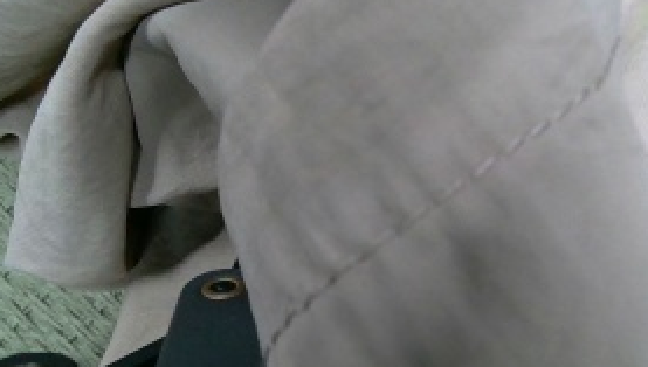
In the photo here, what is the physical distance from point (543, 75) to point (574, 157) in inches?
0.41

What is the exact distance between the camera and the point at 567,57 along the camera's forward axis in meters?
0.059

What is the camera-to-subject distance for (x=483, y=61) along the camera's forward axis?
0.059 meters

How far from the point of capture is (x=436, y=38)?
6.1cm

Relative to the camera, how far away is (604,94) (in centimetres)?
5.9

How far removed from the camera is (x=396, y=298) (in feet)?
0.186

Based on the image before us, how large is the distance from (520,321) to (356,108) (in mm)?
31

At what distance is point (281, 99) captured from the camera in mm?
68

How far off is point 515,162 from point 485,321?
0.018 metres

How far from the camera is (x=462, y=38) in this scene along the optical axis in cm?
6.0

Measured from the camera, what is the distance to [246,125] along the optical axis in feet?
0.233

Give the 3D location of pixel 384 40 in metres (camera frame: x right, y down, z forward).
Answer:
(0.008, -0.017, 0.063)

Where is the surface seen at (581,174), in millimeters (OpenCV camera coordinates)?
(29, -1, 56)

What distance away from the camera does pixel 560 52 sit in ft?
0.194

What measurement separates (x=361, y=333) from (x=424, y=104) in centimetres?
2.8

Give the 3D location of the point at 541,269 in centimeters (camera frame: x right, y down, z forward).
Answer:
(2.4, 0.9, 5.3)
